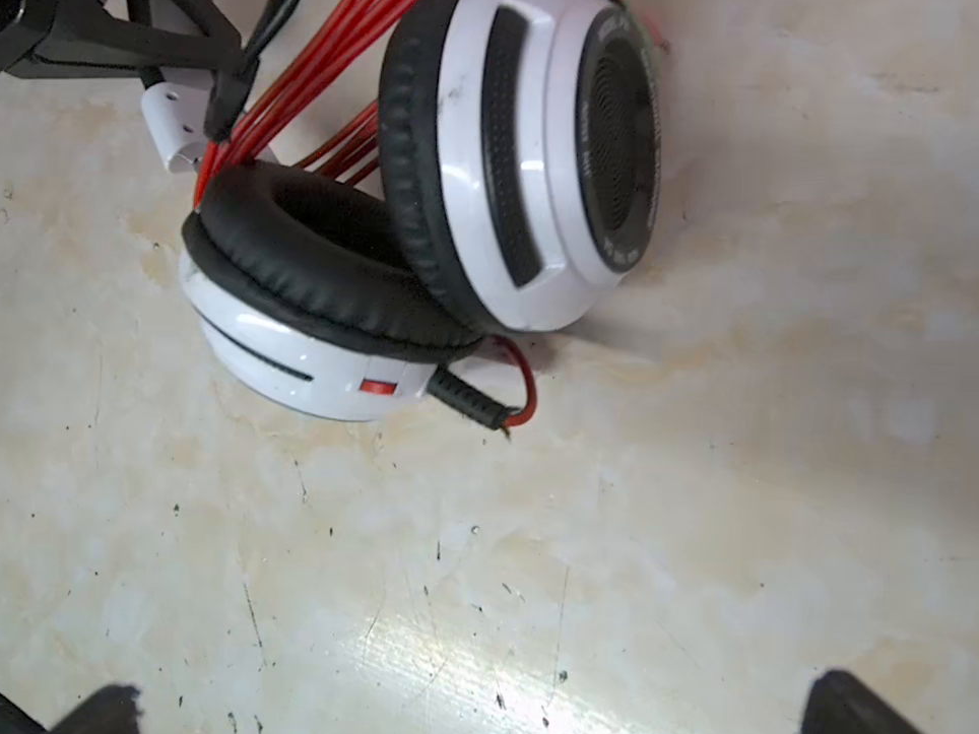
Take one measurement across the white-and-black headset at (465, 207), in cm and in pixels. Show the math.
Physical span ≈ 13.5 cm
Opposite edges: (255, 389), (650, 49)
Span in pixels = sqrt((650 - 255)^2 + (389 - 49)^2) = 521 px
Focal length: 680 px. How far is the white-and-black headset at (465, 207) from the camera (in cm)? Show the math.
Distance = focal length * physical span / span in pixels = 680 * 13.5 / 521 = 17.6 cm
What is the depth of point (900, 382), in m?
0.201
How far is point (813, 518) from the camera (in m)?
0.205
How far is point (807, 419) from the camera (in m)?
0.210
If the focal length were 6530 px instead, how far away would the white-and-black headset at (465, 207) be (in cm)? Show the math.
Distance = focal length * physical span / span in pixels = 6530 * 13.5 / 521 = 169.2 cm
